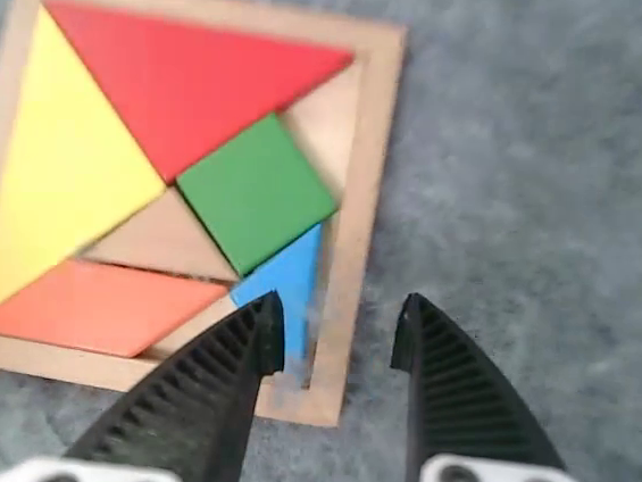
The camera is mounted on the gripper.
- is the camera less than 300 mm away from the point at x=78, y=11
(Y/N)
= Y
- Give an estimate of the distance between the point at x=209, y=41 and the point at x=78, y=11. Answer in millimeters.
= 44
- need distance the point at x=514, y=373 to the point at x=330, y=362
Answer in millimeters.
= 56
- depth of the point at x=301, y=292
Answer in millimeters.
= 159
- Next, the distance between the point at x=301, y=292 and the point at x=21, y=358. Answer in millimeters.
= 89
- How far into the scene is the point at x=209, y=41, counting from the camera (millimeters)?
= 163
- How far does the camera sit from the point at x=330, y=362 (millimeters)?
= 157
